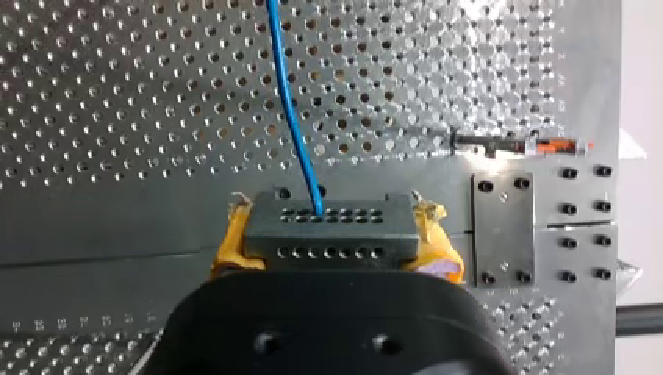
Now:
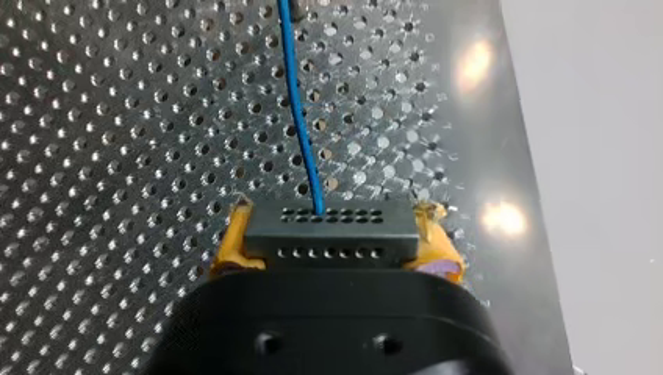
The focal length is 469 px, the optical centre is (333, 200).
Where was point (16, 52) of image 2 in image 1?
out of view
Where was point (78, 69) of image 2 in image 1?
out of view
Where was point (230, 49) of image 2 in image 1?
out of view
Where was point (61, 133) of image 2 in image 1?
out of view
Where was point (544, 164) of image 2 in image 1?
out of view
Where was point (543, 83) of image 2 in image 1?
out of view
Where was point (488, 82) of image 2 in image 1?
out of view
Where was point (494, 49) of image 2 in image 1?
out of view
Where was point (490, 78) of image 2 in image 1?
out of view
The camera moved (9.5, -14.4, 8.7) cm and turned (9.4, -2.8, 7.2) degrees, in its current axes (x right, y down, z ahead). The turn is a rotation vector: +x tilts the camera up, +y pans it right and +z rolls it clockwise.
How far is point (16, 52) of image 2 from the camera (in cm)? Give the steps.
Same point in image 1: out of view, so can't triangulate
Estimated depth ≈ 31.9 cm
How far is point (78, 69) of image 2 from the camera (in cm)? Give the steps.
Same point in image 1: out of view, so can't triangulate
Estimated depth ≈ 32.1 cm
